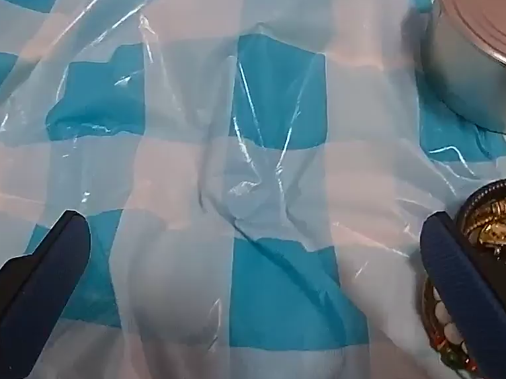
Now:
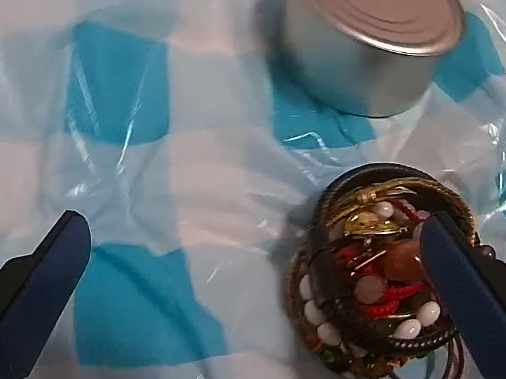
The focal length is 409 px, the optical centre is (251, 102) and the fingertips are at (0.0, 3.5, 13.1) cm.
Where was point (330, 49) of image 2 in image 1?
[474, 69]
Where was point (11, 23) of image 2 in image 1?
[174, 31]
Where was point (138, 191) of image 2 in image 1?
[294, 193]
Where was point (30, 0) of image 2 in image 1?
[192, 10]
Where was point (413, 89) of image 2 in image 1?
out of view
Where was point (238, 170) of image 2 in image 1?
[387, 179]
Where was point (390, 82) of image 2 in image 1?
out of view
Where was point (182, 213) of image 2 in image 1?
[333, 215]
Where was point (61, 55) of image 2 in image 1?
[225, 64]
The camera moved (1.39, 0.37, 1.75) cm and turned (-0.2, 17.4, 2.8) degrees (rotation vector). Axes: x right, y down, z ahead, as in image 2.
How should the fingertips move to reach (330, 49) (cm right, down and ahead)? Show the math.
Match in image 1: (474, 69)
Lens distortion: too large to triangulate
Estimated depth ≈ 18.4 cm
Right of the camera = (x - centre x) * depth / focal length = (330 - 251) * 18.4 / 409 = 3.6 cm
Down from the camera = (y - centre y) * depth / focal length = (49 - 102) * 18.4 / 409 = -2.4 cm
From the fingertips = (right, down, depth) - fingertips = (3.6, -2.4, 18.4) - (0.0, 3.5, 13.1) = (3.6, -5.9, 5.3) cm
Would closing now pinch that exact spot? no
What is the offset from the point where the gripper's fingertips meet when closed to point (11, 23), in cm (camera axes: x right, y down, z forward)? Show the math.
Match in image 1: (174, 31)
Lens distortion: too large to triangulate
Estimated depth ≈ 17.4 cm
Right of the camera ≈ -11.8 cm
Down from the camera ≈ -3.9 cm
From the fingertips = (right, down, depth) - fingertips = (-11.8, -3.9, 17.4) - (0.0, 3.5, 13.1) = (-11.8, -7.4, 4.3) cm
Would closing now pinch that exact spot? no
